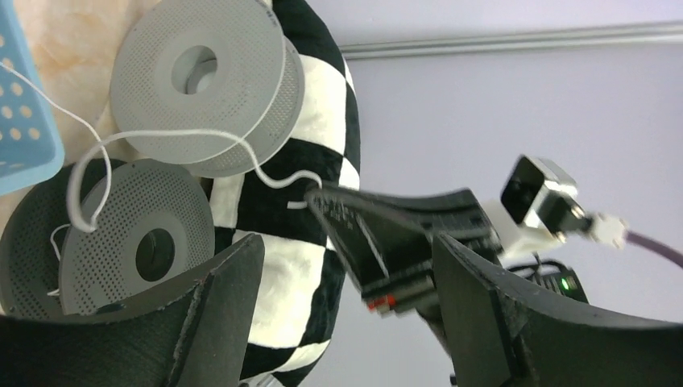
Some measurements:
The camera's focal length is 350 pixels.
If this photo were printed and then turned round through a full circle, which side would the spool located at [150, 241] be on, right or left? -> Left.
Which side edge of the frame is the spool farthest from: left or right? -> Right.
